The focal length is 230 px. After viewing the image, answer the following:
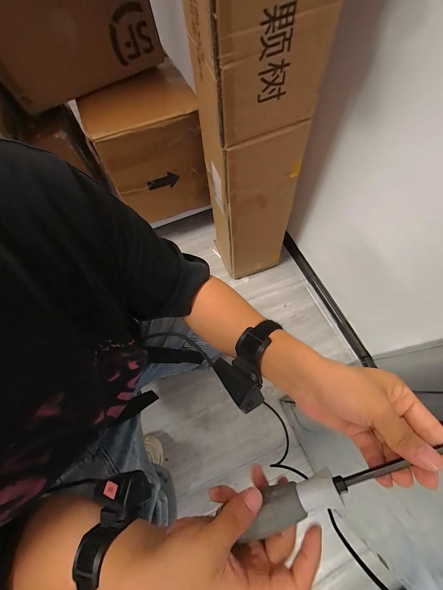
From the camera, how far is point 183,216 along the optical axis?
0.972 metres

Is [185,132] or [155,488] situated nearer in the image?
[155,488]

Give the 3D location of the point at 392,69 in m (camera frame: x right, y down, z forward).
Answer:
(0.313, -0.414, 0.429)

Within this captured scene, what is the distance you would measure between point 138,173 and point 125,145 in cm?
8.8

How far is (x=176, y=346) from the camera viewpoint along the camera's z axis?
52.3cm

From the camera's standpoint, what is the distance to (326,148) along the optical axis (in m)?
0.616

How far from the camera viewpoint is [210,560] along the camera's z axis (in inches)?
6.67

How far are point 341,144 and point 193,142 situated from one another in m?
0.396

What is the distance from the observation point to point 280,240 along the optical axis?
78.9cm

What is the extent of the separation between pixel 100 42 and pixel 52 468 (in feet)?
2.828

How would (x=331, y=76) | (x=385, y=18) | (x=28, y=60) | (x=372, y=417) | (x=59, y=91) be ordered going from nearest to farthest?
(x=372, y=417), (x=385, y=18), (x=331, y=76), (x=28, y=60), (x=59, y=91)

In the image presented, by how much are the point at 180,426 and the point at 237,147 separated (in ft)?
2.603

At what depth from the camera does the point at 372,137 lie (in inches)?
22.01

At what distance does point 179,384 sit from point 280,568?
672 millimetres

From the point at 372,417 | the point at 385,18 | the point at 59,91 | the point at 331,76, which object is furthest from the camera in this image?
the point at 59,91

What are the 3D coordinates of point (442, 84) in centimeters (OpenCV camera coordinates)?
(41.5, -39.7, 43.9)

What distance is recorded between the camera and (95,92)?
0.629 meters

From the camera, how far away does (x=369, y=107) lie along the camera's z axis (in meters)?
0.505

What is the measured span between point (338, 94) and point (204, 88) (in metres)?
0.278

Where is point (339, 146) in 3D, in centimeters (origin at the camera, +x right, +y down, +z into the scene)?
(30.3, -38.3, 60.2)

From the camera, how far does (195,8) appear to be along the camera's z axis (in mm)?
353

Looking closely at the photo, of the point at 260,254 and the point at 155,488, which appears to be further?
the point at 260,254

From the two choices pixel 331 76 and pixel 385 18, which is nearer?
pixel 385 18
